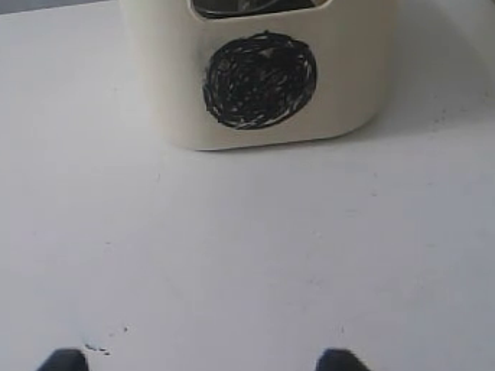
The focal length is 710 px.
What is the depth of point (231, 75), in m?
0.41
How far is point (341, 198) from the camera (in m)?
0.40
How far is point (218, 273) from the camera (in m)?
0.36
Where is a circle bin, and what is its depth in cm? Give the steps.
Position in the image: (370, 41)
Edges: (127, 23), (394, 23)
Size in pixels = 394 - 127 = 267 px
Real size ~ 15.5 cm
Distance from the camera = focal length * real size / size in pixels = 710 * 15.5 / 267 = 41.2 cm
